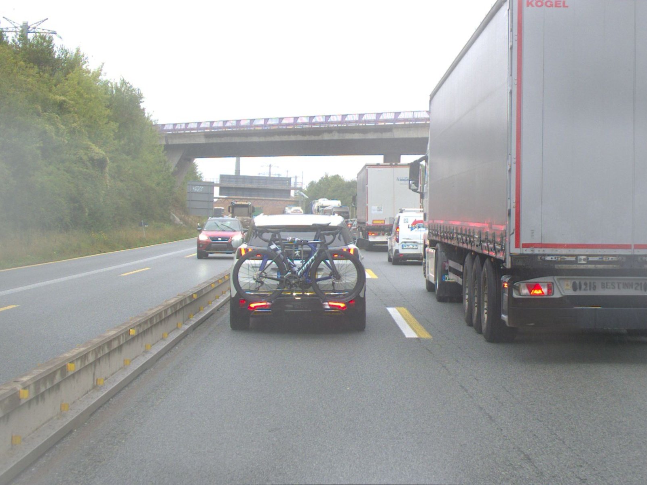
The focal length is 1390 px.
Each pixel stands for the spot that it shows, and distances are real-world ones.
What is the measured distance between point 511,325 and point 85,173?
5748cm

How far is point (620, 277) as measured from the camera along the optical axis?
1742 centimetres

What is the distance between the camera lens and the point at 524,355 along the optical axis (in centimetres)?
1409

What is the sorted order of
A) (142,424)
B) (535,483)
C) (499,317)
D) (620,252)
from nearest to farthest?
(535,483) < (142,424) < (620,252) < (499,317)

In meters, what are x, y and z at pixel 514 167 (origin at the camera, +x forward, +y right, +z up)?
(14.11, 1.95, 0.76)

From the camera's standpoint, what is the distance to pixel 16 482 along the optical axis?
6.74 metres

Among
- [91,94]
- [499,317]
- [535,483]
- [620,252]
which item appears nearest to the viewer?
[535,483]

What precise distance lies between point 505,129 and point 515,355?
2283mm

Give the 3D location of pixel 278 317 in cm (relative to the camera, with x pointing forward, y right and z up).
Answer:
(1716, -56, -92)

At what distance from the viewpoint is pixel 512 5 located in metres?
13.9

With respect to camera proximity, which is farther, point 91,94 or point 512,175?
point 91,94

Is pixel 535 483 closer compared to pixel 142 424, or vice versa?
pixel 535 483

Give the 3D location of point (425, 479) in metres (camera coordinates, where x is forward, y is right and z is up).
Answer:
(8.17, 0.60, -1.39)

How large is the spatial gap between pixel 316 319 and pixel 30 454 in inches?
359

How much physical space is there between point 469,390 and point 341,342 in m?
4.80

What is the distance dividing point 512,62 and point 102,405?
5932 millimetres

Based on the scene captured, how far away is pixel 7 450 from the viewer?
302 inches

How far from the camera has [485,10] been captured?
1401cm

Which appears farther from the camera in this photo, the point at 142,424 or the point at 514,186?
the point at 514,186

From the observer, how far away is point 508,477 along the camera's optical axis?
8192mm

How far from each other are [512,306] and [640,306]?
3.40 m

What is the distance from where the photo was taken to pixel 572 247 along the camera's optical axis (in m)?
13.9

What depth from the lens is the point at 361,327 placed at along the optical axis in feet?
60.2
